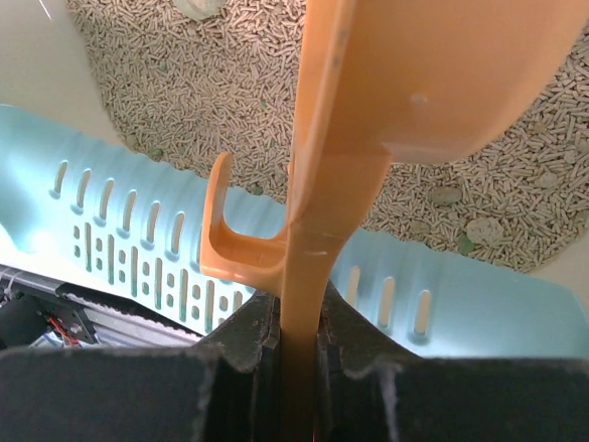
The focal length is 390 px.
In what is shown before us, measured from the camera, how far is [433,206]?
483 mm

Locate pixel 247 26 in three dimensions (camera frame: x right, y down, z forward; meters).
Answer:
(-0.055, -0.228, 0.464)

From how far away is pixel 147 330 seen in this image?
0.45 metres

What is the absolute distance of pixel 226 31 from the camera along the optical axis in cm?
47.8

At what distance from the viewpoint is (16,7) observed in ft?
1.66

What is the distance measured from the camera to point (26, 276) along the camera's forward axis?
1.703ft

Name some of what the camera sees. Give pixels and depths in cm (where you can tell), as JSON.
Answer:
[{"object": "litter", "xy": [180, 76], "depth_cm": 52.8}, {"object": "orange plastic scoop", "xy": [431, 66]}]

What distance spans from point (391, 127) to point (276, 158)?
0.48 m

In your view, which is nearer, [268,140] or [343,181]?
[343,181]

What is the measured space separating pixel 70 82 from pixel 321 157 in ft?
2.06

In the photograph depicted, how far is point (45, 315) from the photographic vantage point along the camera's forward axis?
535mm

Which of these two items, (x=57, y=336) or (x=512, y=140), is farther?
(x=57, y=336)

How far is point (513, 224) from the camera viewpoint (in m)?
0.45

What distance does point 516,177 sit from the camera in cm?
42.3

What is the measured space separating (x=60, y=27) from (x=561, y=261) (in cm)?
69.1

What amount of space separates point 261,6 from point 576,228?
428 millimetres

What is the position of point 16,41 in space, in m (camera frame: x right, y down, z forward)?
(-0.379, -0.244, 0.544)

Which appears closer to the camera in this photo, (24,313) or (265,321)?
(265,321)
